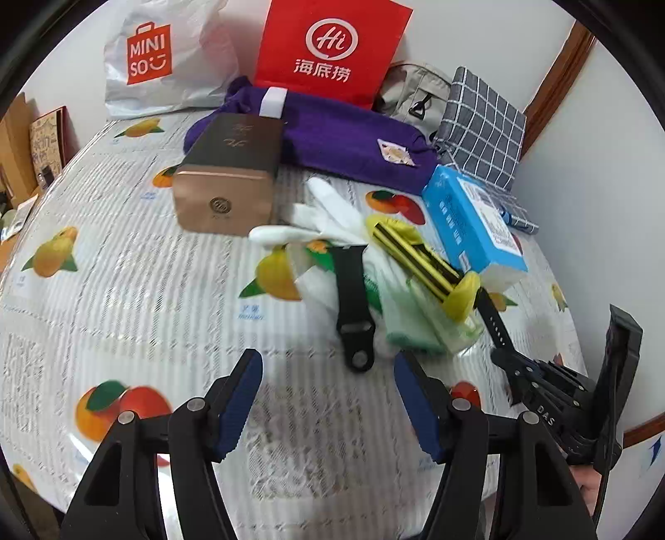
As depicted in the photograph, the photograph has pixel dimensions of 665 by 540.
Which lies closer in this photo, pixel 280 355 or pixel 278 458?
pixel 278 458

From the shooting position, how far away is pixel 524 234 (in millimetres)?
418

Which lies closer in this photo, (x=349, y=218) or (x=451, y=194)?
(x=349, y=218)

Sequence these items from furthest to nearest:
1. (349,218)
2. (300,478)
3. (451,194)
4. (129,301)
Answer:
(451,194)
(349,218)
(129,301)
(300,478)

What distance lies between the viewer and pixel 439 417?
0.221 ft

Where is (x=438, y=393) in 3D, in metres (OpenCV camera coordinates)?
(0.039, 0.037, 0.079)

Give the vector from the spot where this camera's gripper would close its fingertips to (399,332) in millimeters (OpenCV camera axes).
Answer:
(47, -6, 31)

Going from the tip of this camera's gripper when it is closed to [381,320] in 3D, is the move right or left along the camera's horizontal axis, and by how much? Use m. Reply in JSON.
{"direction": "right", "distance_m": 0.038}

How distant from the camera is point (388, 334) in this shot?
0.160 m

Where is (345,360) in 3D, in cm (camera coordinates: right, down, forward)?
(1.2, 5.0, 17.4)

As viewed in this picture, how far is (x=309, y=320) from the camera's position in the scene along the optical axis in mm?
184

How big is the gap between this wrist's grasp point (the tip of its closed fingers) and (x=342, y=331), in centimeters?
4.8

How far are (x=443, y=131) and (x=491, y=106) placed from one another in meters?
0.151

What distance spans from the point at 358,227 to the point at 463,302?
0.102 meters

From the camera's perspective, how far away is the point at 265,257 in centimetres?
20.3

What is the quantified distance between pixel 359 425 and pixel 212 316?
0.125 metres

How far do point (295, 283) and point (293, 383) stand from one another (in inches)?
2.78

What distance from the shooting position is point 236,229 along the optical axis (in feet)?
0.654

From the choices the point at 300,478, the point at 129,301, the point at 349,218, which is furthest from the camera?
the point at 349,218

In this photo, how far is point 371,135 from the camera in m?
0.383

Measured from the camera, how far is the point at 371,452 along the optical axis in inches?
5.76

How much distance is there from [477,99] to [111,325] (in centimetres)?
60.8

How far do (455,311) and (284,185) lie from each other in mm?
208

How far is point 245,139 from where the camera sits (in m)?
0.182

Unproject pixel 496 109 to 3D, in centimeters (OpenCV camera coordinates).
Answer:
(35.2, -37.6, 34.7)

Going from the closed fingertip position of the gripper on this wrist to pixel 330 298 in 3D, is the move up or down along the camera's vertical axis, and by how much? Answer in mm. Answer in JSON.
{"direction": "up", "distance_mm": 28}

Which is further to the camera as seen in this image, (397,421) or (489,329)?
(489,329)
